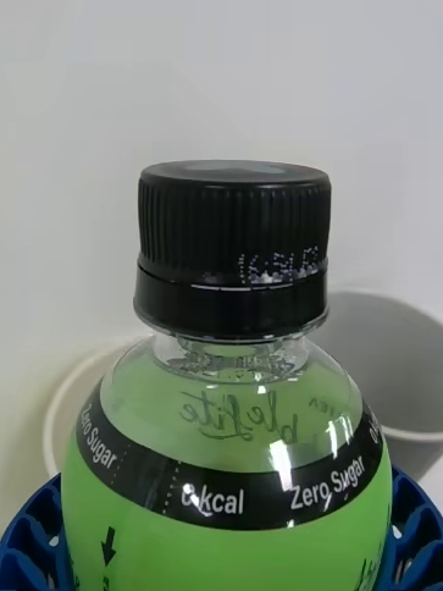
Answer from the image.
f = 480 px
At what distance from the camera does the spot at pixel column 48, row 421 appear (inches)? 13.9 in
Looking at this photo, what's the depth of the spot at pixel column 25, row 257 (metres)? 0.326 m
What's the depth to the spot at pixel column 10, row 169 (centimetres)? 29.4 cm
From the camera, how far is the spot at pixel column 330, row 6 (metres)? 0.353 m
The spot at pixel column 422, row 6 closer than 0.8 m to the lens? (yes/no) yes
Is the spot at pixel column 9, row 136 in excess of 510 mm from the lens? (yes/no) no
